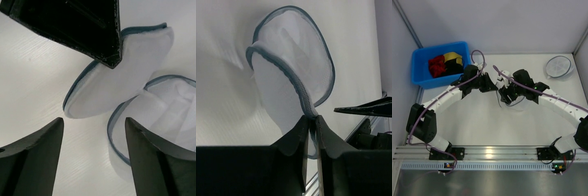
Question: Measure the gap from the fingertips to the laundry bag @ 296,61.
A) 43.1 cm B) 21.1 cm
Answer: B

